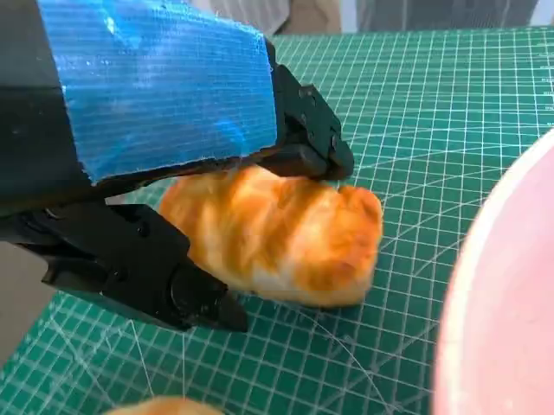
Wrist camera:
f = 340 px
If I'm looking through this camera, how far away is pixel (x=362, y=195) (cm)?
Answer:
The camera is 15.2 centimeters from pixel (x=362, y=195).
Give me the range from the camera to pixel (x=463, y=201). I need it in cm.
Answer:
Around 18.0 centimeters.
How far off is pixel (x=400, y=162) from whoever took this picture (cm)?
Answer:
Estimated at 20.6 centimeters.
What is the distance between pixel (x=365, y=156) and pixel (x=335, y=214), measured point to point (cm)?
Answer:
It's about 8.3 centimeters.
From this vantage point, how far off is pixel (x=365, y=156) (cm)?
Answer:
I'd say 21.5 centimeters.
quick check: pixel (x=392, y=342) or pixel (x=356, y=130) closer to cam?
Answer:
That's pixel (x=392, y=342).
